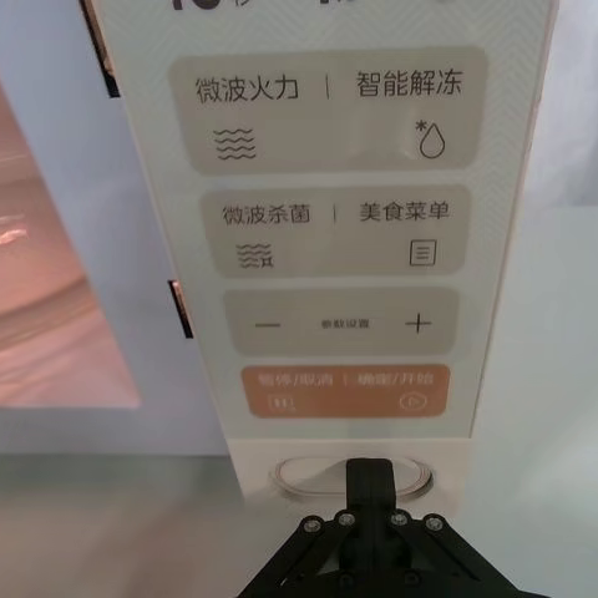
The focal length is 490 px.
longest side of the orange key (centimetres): 5.9
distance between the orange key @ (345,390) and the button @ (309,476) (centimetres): 4.8
